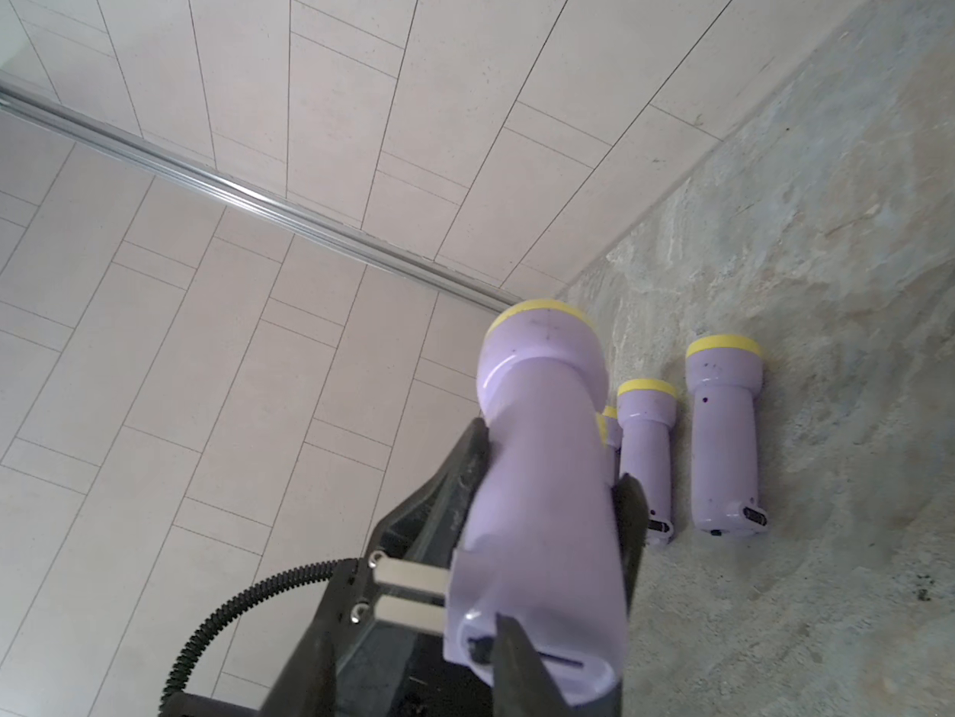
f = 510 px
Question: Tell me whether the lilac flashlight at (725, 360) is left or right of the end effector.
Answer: Easy: right.

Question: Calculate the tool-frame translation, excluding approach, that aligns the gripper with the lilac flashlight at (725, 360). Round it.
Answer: Shift 22 centimetres right and 7 centimetres down.

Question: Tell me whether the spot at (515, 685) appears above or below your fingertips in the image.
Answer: In the image, the spot at (515, 685) is below the fingertips.

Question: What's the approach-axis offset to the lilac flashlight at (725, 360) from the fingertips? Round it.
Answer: About 25 centimetres, forward only.

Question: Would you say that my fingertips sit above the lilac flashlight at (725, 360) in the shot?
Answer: No.

